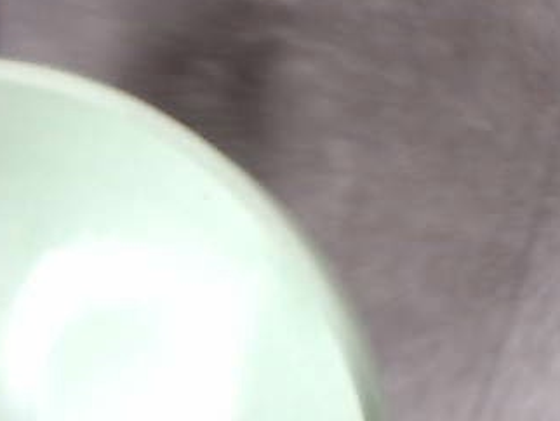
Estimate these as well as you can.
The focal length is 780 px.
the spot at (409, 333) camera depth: 21.2 cm
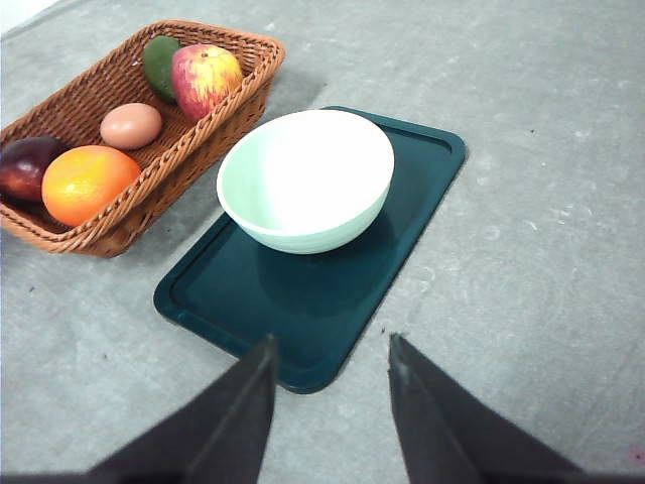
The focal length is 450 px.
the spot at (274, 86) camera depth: 52.1 cm
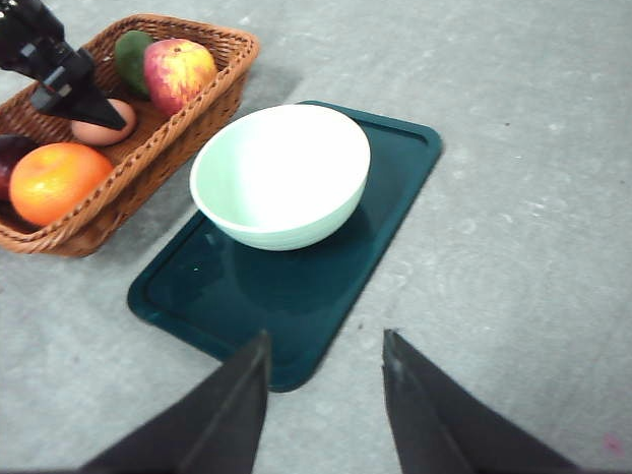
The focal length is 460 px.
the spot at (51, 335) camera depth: 34.9 cm
